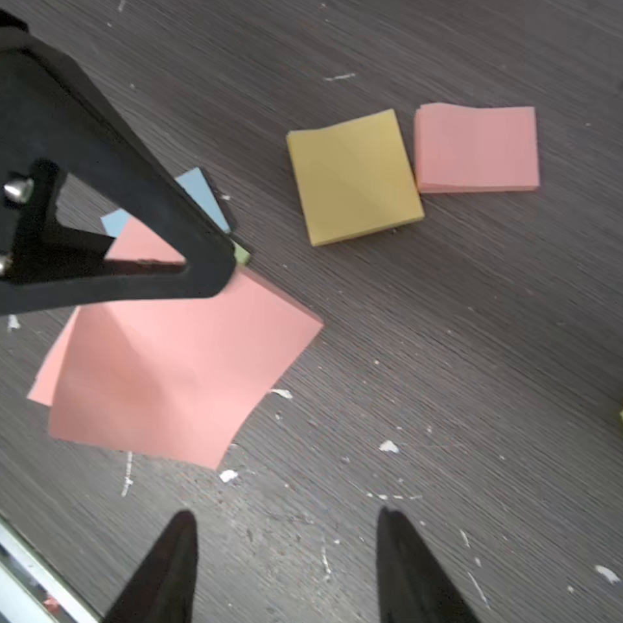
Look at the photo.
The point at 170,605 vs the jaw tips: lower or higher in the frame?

lower

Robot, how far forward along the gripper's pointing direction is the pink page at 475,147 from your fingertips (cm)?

about 22.6 cm

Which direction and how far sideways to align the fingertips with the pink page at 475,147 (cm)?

right: 11.4 cm

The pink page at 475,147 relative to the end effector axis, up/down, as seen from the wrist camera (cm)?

up: 3.5 cm

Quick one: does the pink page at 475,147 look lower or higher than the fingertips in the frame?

higher

